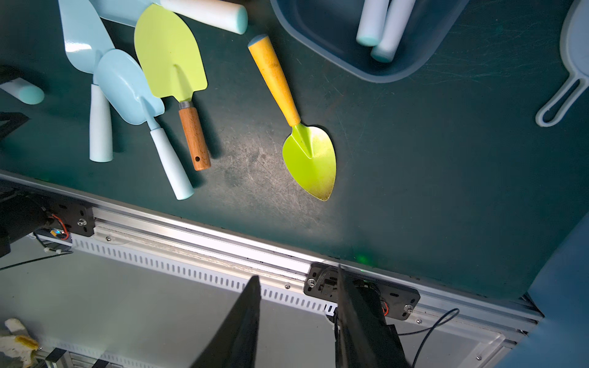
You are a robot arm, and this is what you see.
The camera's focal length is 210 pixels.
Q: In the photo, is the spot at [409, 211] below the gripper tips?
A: No.
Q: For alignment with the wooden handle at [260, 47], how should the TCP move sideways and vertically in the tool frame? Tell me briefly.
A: 4.2 cm left and 10.1 cm up.
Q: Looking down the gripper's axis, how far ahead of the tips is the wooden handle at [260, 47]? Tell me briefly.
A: 19.1 cm more.
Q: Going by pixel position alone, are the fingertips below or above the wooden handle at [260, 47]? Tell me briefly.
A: The fingertips appear below the wooden handle at [260, 47] in the image.
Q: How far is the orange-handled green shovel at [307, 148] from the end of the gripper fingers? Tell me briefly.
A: roughly 21.4 cm
